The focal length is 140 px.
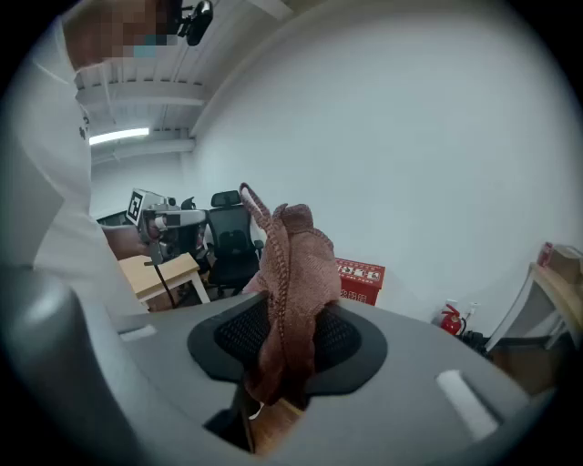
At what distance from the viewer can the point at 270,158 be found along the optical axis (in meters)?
1.084

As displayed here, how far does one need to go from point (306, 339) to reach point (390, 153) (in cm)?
83.1

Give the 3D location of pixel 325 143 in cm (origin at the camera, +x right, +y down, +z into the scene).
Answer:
(21.0, -54.7, 76.3)

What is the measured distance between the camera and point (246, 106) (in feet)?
3.420

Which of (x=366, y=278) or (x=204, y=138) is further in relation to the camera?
(x=204, y=138)

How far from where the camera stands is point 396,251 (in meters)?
0.683

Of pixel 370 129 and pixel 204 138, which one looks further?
pixel 204 138

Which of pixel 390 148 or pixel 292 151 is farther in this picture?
pixel 292 151

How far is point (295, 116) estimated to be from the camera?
81.0 cm

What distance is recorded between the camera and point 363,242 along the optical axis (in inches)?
31.66

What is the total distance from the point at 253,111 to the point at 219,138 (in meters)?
0.737

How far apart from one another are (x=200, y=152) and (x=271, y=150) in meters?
1.758

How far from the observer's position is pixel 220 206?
1.351m

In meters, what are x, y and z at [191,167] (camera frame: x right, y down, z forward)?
(-1.989, -1.251, 2.239)

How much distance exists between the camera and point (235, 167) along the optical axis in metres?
1.411

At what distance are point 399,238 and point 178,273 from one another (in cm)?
119.1

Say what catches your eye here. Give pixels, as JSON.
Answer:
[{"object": "brown cloth", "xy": [296, 265]}]

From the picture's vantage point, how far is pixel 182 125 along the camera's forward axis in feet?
5.917
